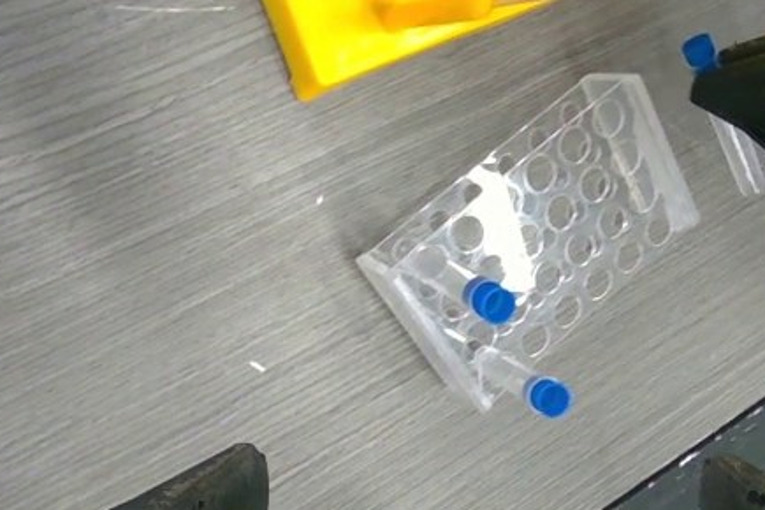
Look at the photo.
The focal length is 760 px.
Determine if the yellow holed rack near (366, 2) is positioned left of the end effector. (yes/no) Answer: Yes.
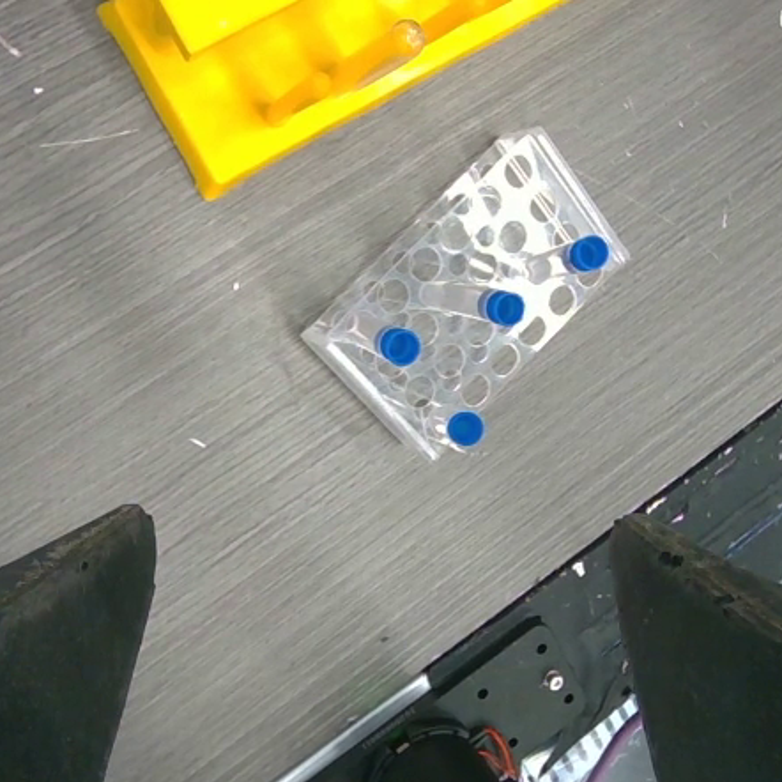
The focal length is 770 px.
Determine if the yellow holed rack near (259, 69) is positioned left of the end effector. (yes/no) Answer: Yes.
